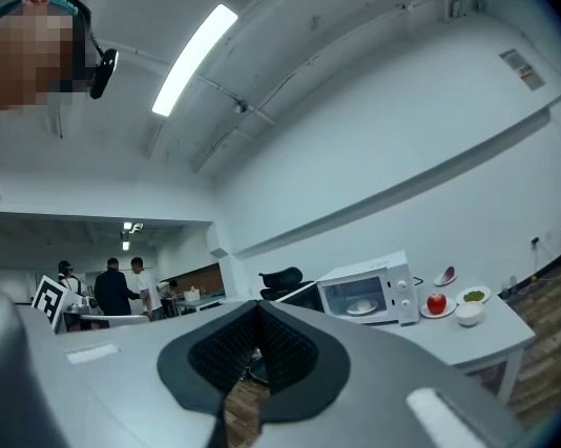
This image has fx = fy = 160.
The spot at pixel (196, 182) has a depth from the camera of 2.77 m.
The estimated depth of the spot at pixel (323, 124) from the camera is 1.74 m.
Measured from the camera, the spot at pixel (205, 285) is 3.58 m away.
